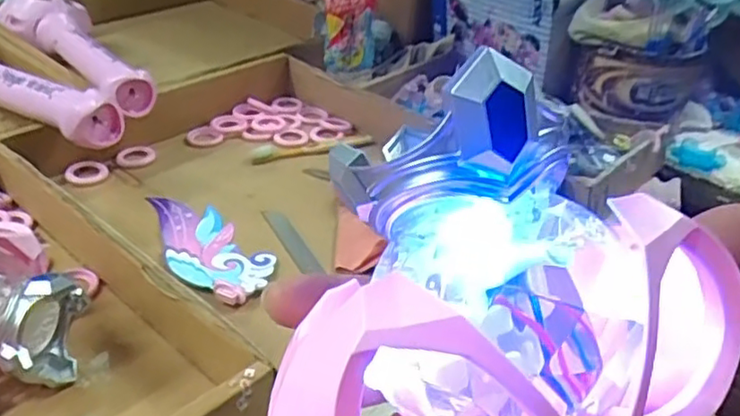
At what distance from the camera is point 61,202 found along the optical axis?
1.638 feet

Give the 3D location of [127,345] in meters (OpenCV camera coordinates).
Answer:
(-0.165, 0.093, 0.447)

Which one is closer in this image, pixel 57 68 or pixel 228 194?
pixel 228 194

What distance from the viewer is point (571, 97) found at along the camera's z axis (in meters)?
0.788

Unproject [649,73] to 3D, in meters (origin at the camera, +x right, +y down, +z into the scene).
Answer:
(0.302, -0.145, 0.712)

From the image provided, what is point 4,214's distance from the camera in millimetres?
545

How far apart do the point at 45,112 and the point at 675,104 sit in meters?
0.654

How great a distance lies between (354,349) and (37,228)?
0.490m

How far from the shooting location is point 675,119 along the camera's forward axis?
78.7 cm

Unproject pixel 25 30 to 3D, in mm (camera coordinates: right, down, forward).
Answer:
(-400, -206, 764)

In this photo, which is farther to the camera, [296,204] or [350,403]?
[296,204]

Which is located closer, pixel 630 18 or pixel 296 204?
pixel 296 204

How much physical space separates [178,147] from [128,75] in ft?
0.345

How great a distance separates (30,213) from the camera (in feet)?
1.792

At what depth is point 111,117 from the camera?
0.558m

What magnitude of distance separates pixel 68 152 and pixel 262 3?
1.439 feet

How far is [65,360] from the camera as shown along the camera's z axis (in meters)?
0.421

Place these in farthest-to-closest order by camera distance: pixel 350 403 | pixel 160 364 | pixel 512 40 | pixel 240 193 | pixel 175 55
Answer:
pixel 175 55 → pixel 512 40 → pixel 240 193 → pixel 160 364 → pixel 350 403

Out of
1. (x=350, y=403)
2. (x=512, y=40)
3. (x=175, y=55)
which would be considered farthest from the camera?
(x=175, y=55)

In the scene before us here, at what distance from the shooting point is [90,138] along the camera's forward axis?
21.79 inches

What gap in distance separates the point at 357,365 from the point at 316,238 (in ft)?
1.491

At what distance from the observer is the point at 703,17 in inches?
28.05

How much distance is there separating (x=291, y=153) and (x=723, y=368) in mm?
549
